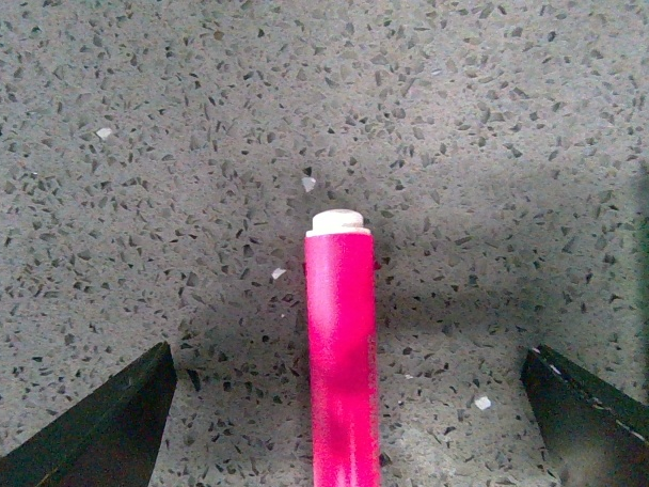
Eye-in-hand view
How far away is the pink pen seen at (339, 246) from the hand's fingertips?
I'd put it at 0.028 m.
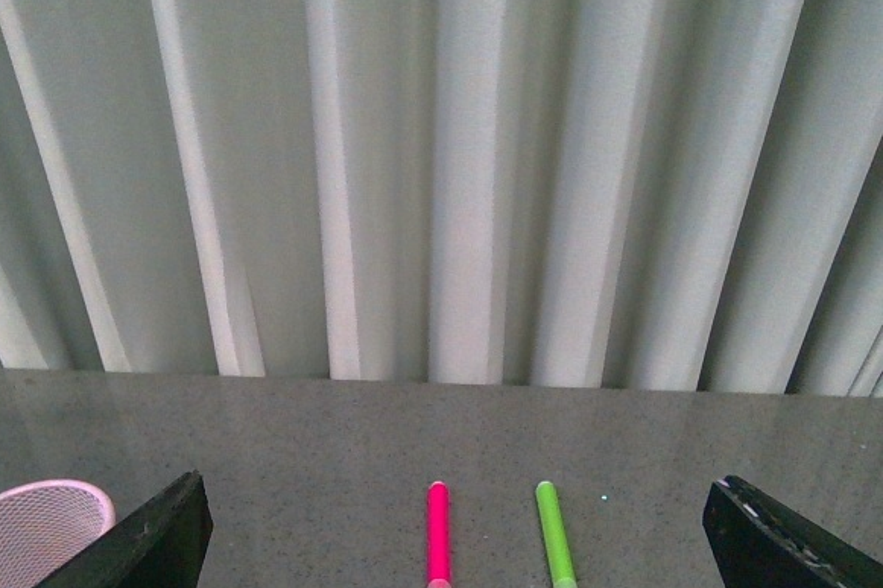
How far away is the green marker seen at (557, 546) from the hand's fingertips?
I'd put it at 0.367 m.
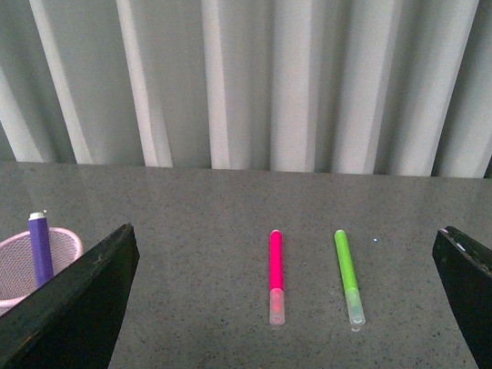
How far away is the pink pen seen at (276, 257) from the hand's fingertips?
I'd put it at 0.365 m.
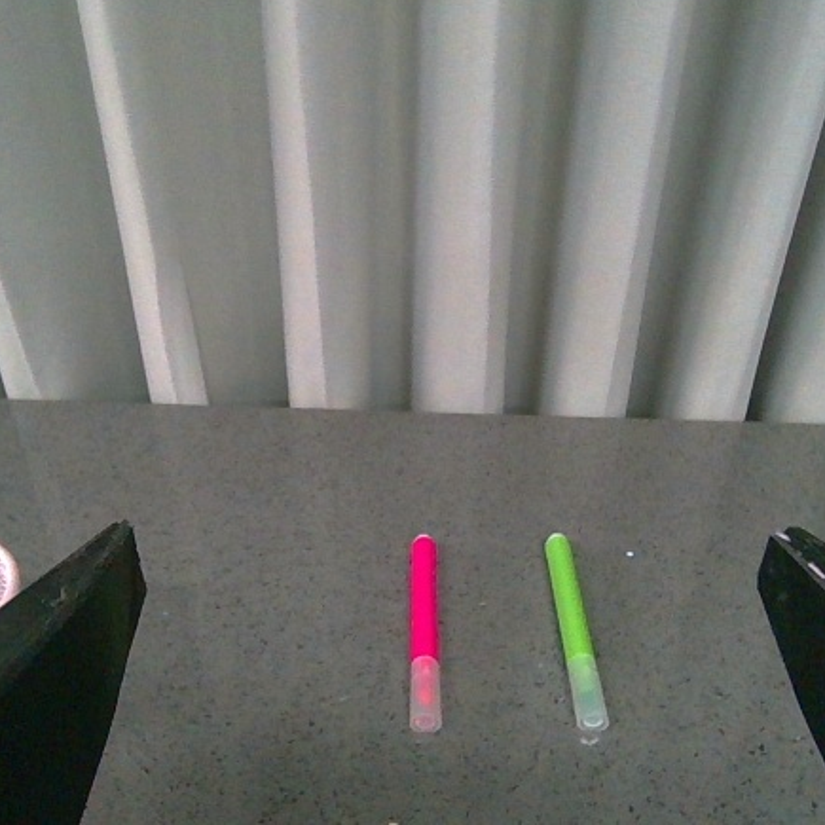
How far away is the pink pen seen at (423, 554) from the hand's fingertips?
I'd put it at 0.389 m.
